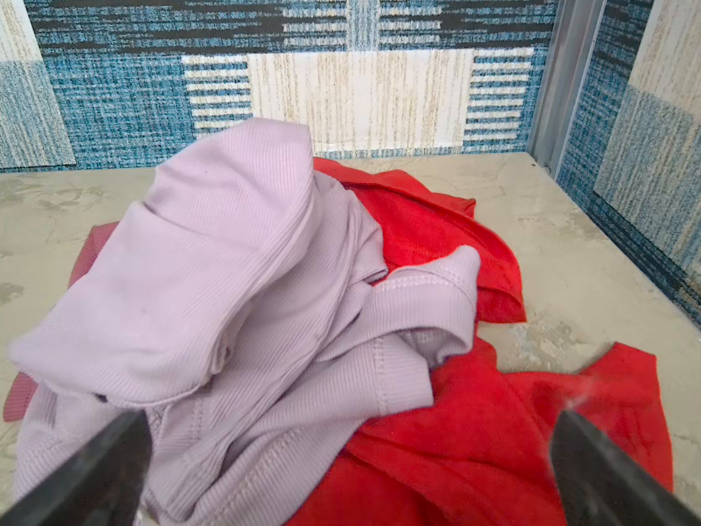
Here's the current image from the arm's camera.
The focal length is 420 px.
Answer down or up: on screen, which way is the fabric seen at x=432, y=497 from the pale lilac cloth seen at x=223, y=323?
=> down
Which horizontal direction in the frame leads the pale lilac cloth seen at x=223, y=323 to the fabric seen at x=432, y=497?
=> right
